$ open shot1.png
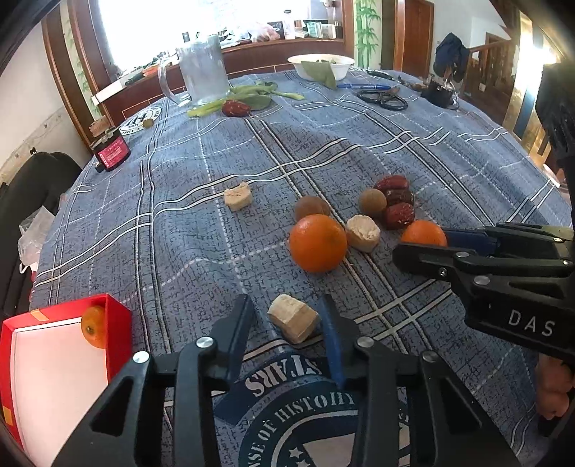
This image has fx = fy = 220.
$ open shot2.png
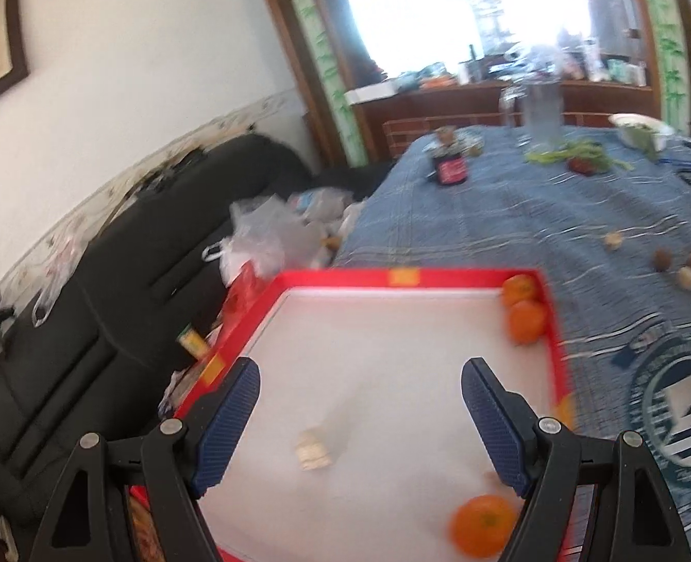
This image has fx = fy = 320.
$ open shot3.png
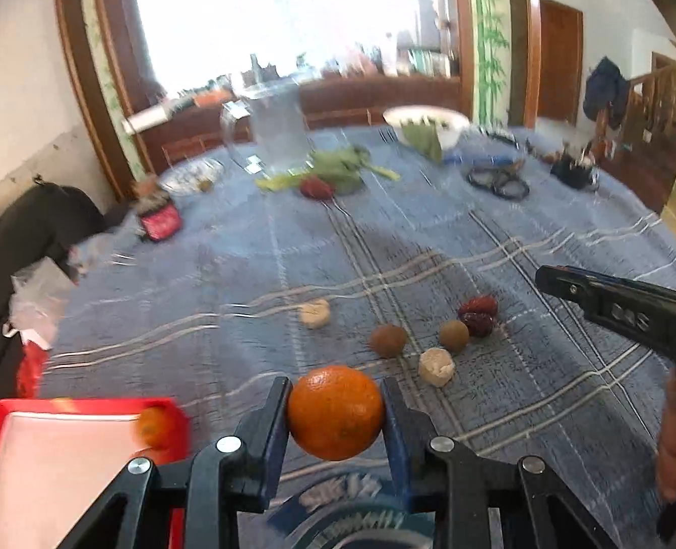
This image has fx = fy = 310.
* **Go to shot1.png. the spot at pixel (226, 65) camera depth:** 650 millimeters.
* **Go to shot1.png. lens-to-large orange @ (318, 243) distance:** 119 millimeters.
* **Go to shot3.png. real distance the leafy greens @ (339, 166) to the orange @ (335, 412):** 403 millimeters.
